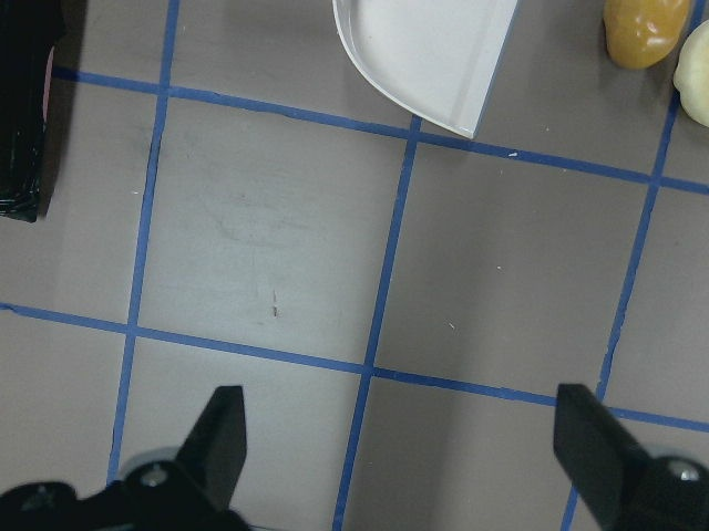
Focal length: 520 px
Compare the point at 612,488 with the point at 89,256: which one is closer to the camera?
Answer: In the comparison between the point at 612,488 and the point at 89,256, the closer to the camera is the point at 612,488.
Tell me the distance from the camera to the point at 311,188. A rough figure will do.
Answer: From the look of it, the point at 311,188 is 20 in from the camera.
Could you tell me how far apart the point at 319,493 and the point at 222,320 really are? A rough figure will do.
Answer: As the crow flies, the point at 319,493 to the point at 222,320 is 8 in.
